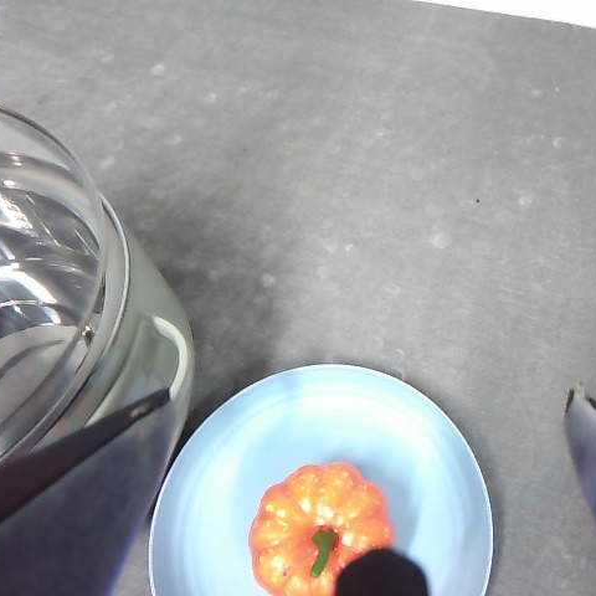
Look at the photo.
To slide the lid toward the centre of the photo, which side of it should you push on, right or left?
left
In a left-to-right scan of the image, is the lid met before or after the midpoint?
before
